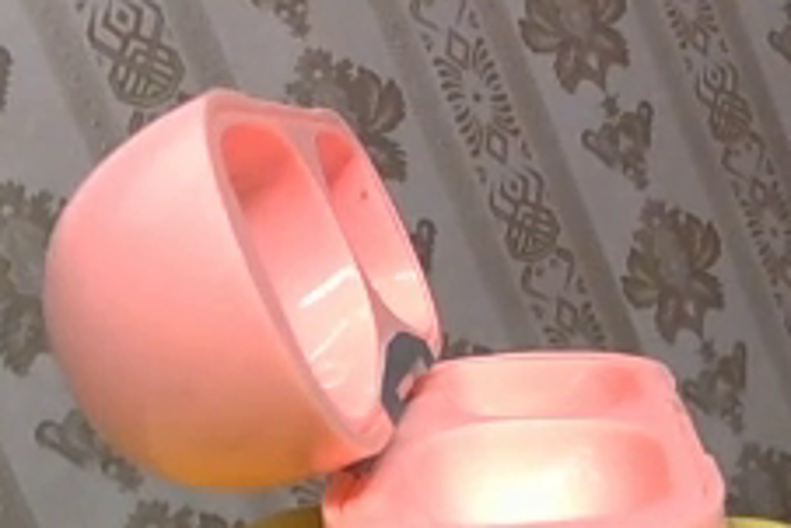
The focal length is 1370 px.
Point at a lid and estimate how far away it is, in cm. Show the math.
Position in the image: (232, 277)
Edges: (148, 126), (320, 470)
Span in the image = √((320 - 148)² + (470 - 126)²) = 385 px
True span ≈ 2.1 cm
Depth = focal length · true span / span in the image = 1370 · 2.1 / 385 = 7.5 cm
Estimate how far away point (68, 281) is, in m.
0.072
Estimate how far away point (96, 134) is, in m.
0.530
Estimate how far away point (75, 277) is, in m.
0.072
